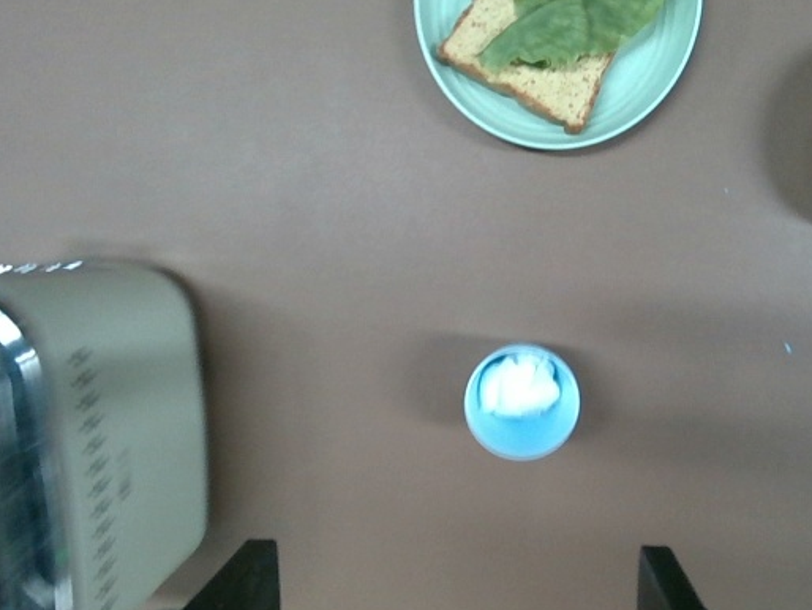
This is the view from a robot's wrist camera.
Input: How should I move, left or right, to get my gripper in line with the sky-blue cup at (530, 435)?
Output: right
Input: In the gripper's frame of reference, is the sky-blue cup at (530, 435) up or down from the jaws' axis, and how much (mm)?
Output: 28 millimeters down
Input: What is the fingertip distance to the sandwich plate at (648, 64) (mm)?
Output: 399 millimeters
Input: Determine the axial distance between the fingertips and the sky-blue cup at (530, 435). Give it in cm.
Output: 28.7 centimeters
